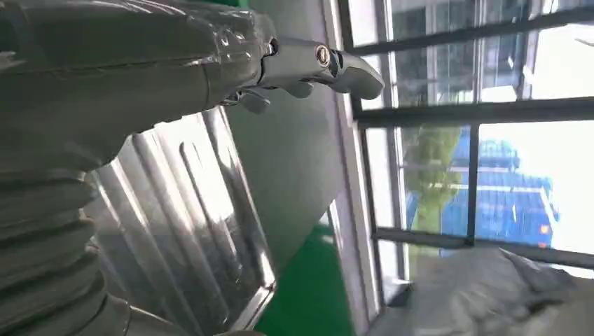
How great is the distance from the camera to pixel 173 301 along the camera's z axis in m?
0.304

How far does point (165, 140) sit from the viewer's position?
0.294m

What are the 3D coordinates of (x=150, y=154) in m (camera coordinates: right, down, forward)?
(-0.142, -0.014, 0.279)

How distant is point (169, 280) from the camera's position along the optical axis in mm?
301

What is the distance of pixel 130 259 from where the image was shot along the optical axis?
26.4cm

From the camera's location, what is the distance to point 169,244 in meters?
0.300

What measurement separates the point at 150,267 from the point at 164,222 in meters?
0.044

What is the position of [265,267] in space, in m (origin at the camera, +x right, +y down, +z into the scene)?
(-0.053, 0.141, 0.433)

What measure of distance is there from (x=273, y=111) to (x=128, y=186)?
285 mm

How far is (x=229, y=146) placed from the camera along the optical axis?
362mm

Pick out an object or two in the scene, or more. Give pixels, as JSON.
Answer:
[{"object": "ribbed tray", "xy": [188, 231]}]

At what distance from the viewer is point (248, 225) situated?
408 millimetres

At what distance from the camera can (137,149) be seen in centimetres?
26.7
